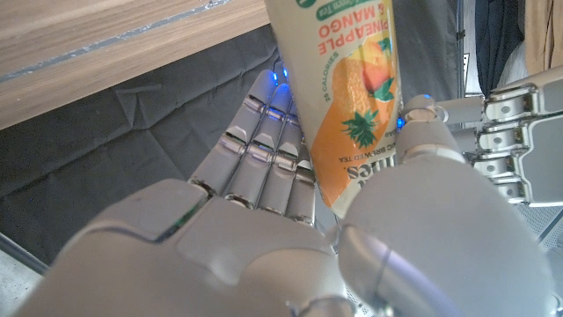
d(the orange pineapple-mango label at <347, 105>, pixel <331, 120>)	0.009 m
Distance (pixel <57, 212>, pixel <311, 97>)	0.677 m
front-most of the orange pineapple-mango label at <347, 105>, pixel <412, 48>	The orange pineapple-mango label at <347, 105>
